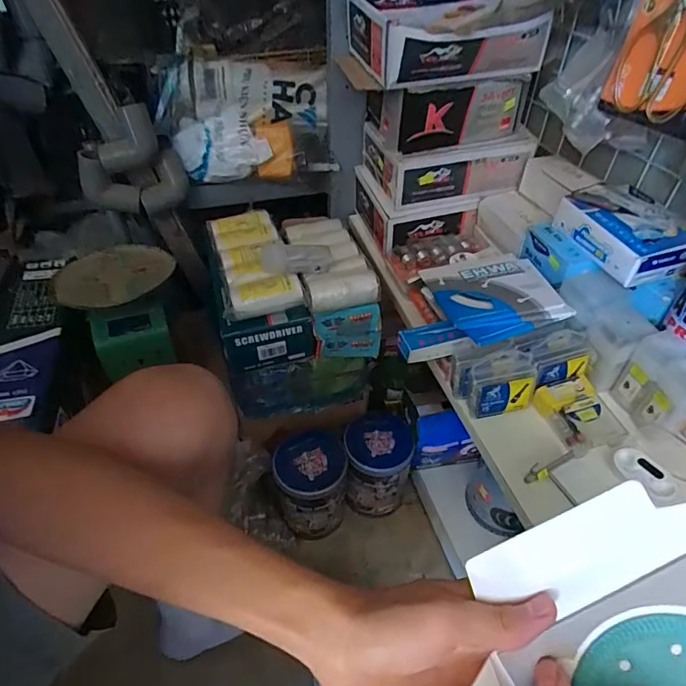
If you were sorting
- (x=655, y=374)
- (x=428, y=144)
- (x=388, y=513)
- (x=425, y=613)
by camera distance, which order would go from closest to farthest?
(x=425, y=613) → (x=655, y=374) → (x=428, y=144) → (x=388, y=513)

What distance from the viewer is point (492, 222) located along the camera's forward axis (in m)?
0.734

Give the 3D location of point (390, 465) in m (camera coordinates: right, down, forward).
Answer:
(0.074, 0.191, 0.724)

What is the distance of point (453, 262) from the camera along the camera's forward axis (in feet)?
2.088

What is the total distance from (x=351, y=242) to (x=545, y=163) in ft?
1.008

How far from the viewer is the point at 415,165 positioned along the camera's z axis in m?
0.655

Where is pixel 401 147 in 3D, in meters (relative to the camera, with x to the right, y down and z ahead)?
(0.082, -0.276, 0.654)

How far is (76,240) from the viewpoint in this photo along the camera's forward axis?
1151 millimetres

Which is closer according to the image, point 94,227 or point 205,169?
point 205,169

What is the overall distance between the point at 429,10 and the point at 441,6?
0.061ft

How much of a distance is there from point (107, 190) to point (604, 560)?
0.769 meters

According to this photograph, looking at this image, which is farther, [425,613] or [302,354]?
[302,354]

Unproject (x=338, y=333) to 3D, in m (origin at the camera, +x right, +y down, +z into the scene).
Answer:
(-0.006, -0.013, 0.640)

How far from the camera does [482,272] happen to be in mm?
593

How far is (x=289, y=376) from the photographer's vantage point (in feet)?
2.227

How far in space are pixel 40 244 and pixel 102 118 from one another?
65.6cm

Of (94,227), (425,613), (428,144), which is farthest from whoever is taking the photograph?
(94,227)

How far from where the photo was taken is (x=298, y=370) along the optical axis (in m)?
0.678

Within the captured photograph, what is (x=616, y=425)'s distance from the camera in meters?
0.498

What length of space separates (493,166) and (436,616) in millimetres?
628

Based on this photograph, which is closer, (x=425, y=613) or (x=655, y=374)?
(x=425, y=613)

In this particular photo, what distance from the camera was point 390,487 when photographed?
754 mm

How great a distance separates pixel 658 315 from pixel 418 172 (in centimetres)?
35.3
